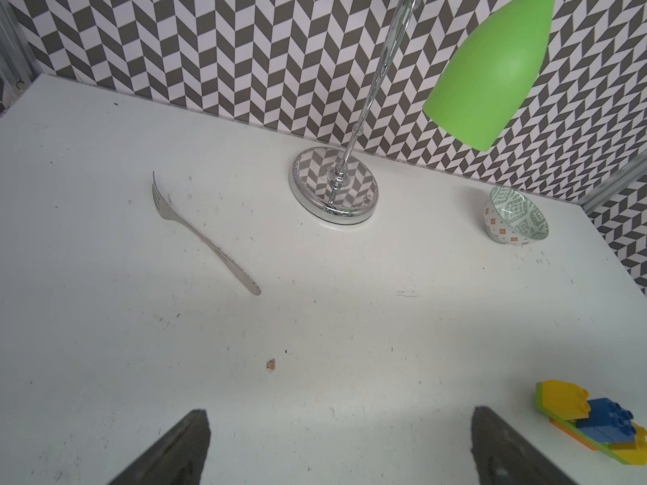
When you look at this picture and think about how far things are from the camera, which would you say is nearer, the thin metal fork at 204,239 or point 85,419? point 85,419
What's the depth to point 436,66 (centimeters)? 43.5cm
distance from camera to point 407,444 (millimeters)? 262mm
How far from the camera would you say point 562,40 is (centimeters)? 42.0cm
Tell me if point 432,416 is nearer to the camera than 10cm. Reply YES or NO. NO
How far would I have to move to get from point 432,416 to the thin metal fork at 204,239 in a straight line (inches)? 12.3in
